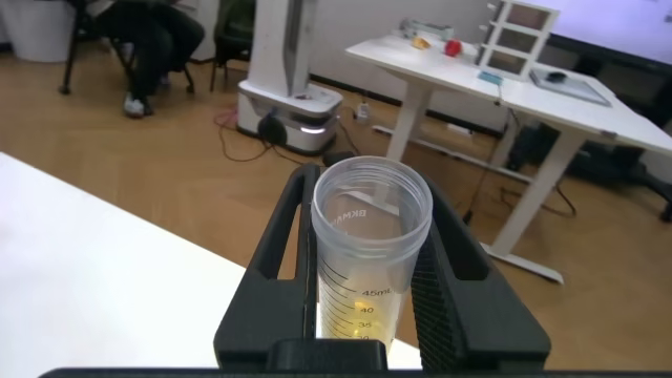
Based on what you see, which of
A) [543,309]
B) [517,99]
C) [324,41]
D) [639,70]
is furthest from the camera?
[324,41]

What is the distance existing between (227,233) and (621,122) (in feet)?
5.08

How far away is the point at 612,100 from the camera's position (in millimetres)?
1503

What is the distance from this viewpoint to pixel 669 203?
2166 mm

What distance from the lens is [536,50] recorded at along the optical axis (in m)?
1.42

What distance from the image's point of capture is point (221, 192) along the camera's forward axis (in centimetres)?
161.1

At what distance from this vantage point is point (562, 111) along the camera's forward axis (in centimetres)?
118.0

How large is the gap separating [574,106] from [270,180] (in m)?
1.36

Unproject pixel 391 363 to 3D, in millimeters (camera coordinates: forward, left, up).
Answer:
(311, -53, -157)

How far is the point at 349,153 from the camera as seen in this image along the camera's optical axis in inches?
81.18

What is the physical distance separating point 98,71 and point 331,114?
1829mm

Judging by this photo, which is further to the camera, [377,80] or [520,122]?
[377,80]

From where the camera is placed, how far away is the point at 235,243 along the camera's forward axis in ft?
4.48

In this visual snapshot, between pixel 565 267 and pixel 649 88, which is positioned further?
pixel 649 88

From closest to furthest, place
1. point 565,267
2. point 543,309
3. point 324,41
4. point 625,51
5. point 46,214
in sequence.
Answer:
point 46,214, point 543,309, point 565,267, point 625,51, point 324,41

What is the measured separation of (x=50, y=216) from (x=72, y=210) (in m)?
0.02

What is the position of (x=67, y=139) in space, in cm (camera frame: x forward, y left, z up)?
(173.7, 136.7, 27.6)

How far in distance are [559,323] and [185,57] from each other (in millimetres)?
2409

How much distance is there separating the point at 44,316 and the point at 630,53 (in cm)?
284.9

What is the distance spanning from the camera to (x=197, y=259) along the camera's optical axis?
14.53 inches

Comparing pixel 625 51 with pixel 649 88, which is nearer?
pixel 625 51

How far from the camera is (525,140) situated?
7.891ft

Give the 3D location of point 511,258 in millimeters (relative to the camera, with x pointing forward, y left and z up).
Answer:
(1554, -819, -303)
